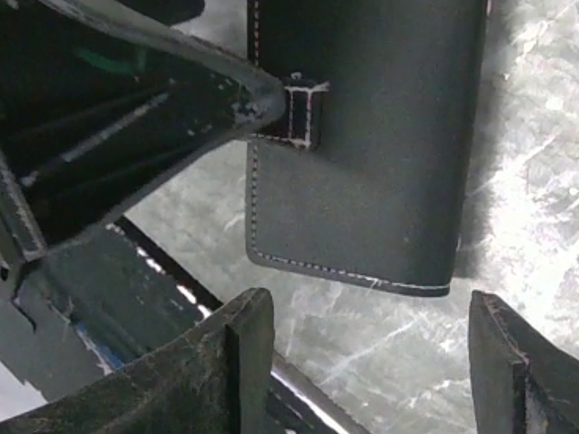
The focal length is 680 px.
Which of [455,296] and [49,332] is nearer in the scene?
[455,296]

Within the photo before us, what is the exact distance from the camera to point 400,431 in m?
0.250

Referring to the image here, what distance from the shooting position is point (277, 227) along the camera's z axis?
23.3cm

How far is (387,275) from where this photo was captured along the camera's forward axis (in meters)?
0.213

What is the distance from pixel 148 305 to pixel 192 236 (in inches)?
1.79

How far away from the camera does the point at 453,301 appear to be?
226 mm

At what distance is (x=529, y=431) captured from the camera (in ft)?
0.256

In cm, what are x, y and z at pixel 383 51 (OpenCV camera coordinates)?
(2.8, -4.9, 19.9)

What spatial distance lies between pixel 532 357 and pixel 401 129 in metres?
0.115

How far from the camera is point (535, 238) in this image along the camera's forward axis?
0.204 meters

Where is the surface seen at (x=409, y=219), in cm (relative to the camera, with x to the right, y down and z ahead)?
(3.7, 0.1, 20.5)

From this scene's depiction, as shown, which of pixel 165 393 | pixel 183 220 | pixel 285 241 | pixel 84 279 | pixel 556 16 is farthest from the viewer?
pixel 84 279

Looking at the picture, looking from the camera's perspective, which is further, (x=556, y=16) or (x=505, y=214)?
(x=505, y=214)

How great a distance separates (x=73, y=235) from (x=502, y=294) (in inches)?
5.06

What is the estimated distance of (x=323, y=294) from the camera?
10.22 inches

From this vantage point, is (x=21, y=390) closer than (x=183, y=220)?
No

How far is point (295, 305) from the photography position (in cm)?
27.0

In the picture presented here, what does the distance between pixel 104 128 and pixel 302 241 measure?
76 millimetres

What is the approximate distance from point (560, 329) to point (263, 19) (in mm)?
135

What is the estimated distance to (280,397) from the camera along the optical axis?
28.2 cm

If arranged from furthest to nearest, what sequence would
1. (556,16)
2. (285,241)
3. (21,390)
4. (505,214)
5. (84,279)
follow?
(21,390) > (84,279) > (285,241) > (505,214) > (556,16)

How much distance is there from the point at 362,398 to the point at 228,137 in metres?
0.116

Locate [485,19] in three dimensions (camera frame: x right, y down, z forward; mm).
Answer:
(56, -56, 188)
